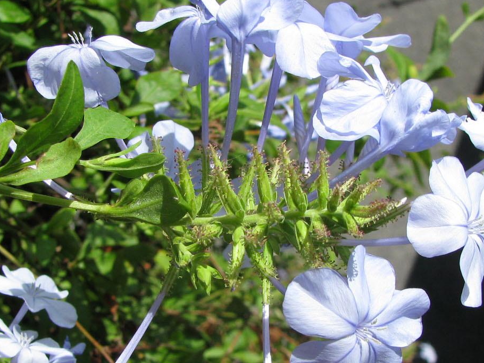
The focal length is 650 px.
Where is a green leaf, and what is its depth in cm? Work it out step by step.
Position in the image: (56, 117)
Edges: (16, 162), (81, 76)
Apparent size = √((81 − 16)² + (162 − 76)²) = 108 px
Actual size ≈ 2.0 cm
Depth = focal length × actual size / apparent size = 650 × 2.0 / 108 = 12.0 cm
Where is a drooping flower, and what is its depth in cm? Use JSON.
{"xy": [351, 325], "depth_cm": 12.9}
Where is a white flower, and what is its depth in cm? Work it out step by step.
Position in the image: (459, 224)
Edges: (439, 162), (480, 304)
Apparent size = √((480 − 439)² + (304 − 162)²) = 148 px
Actual size ≈ 3.0 cm
Depth = focal length × actual size / apparent size = 650 × 3.0 / 148 = 13.2 cm
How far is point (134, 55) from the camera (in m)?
0.144
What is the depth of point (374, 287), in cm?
13.1
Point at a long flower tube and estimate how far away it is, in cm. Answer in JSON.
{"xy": [139, 332], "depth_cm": 14.4}
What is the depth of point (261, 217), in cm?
14.0
